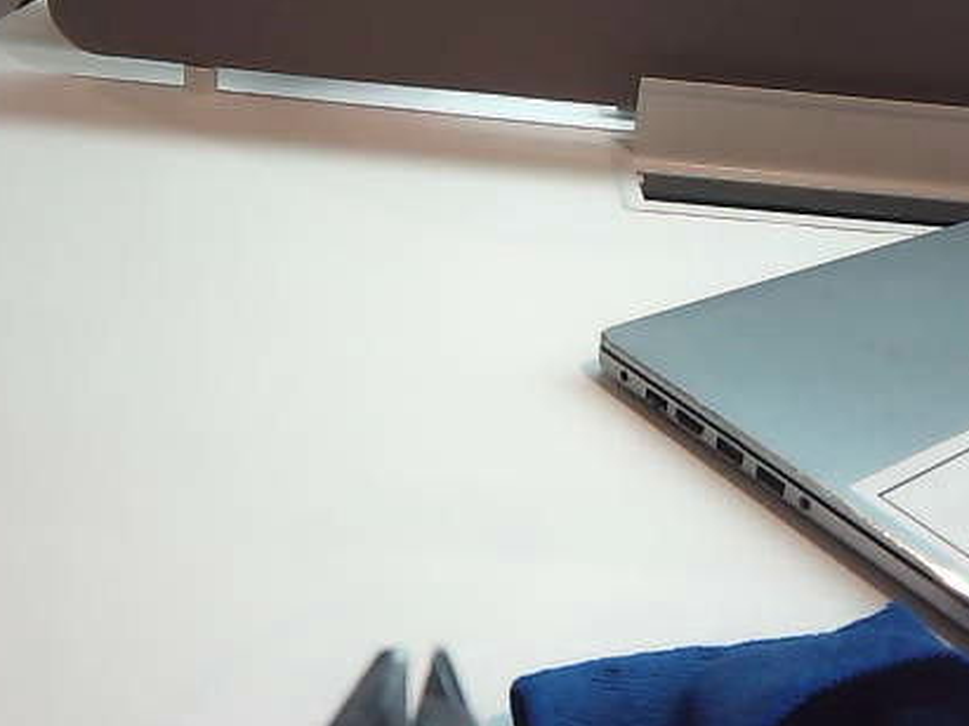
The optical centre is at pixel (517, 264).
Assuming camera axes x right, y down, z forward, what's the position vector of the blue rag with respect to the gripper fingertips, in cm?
9.2, 7.0, 15.9
